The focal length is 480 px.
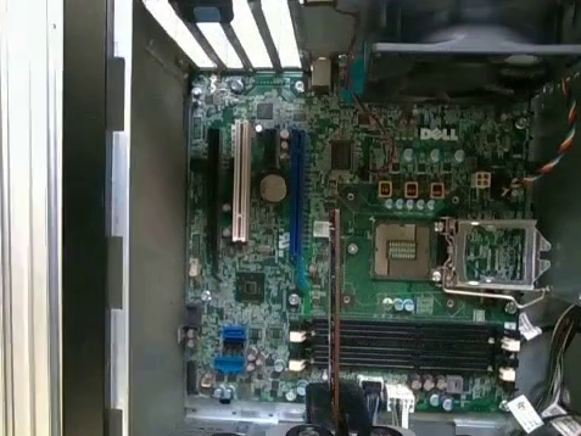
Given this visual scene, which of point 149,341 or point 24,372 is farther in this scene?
point 24,372

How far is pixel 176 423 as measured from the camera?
345mm

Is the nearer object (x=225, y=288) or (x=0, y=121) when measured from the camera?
(x=225, y=288)

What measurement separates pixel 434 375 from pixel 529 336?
74 millimetres

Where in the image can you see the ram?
[336,307]

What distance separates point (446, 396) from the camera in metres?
0.343

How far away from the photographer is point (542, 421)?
30.9cm

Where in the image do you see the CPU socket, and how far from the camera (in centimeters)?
(403, 250), 34.7 centimeters

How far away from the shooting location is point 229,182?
35.7cm

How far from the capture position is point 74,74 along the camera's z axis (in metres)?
0.208

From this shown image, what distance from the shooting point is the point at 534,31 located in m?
0.208

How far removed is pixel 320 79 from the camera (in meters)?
0.331

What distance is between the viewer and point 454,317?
34.5cm

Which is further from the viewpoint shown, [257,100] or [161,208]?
[257,100]

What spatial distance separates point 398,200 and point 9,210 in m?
0.308

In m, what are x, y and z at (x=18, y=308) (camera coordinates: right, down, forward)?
(-0.222, 0.074, 0.391)

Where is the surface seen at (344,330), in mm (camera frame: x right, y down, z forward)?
(39, 82, 346)

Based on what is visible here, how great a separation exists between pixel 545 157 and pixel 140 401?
0.314m

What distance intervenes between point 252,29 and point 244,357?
0.226 metres
